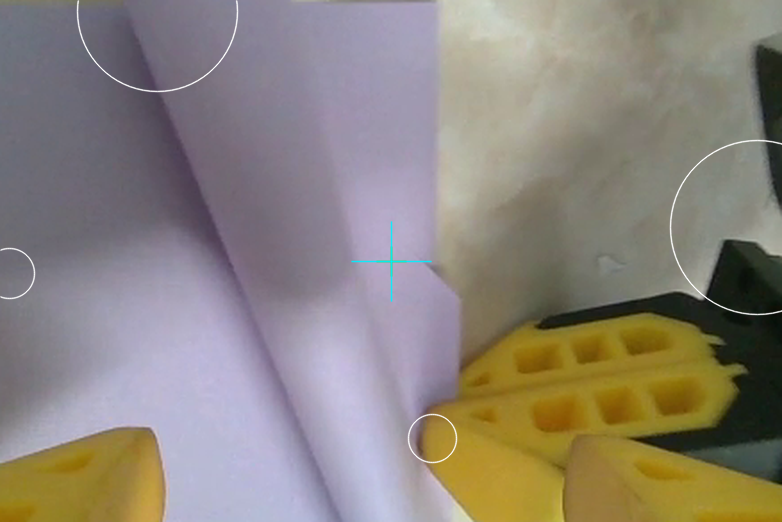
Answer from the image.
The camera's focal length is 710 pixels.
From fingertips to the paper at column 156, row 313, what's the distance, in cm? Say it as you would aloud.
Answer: four centimetres
